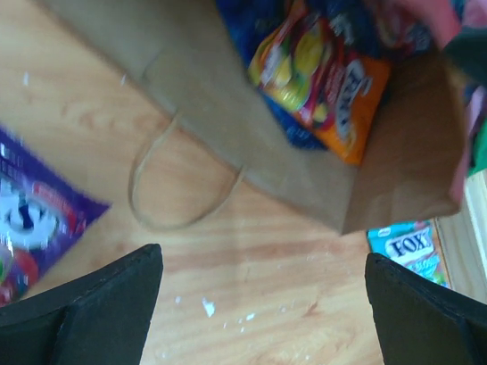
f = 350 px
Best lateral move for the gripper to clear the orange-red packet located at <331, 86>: left.
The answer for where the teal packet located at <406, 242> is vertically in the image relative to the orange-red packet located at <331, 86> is down.
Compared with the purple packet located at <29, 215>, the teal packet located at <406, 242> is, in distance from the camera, farther.
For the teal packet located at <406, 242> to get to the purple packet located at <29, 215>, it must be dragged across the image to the left.
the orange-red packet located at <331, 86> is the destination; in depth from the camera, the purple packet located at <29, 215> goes farther
